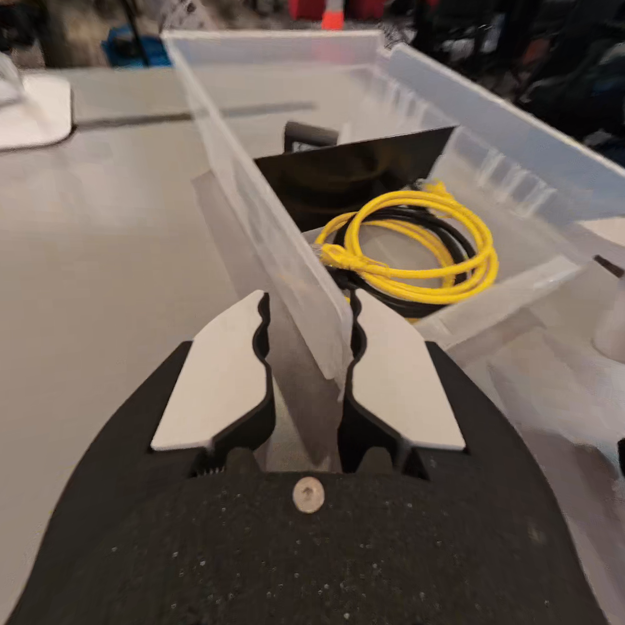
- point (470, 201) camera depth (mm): 240
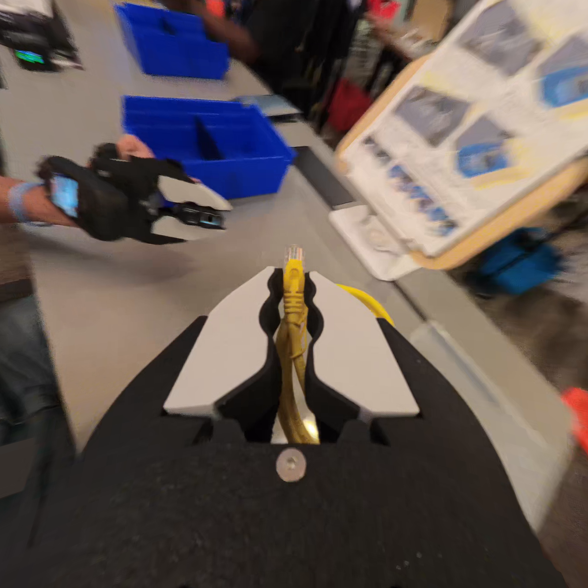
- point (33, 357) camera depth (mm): 373
